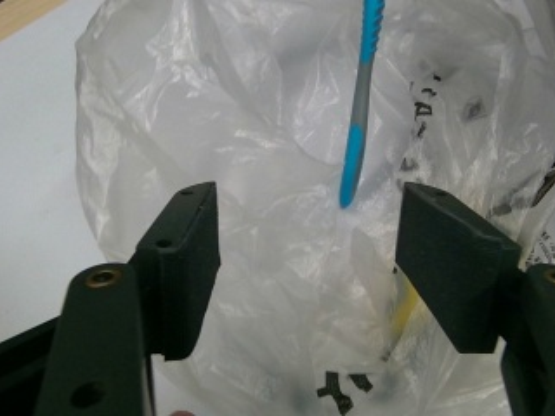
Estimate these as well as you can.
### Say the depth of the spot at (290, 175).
About 9.2 in.

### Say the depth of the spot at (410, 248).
About 4.2 in.

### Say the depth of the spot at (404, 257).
About 4.3 in.

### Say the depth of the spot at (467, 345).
About 3.2 in.

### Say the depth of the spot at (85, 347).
About 2.2 in.

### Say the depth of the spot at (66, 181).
About 9.7 in.

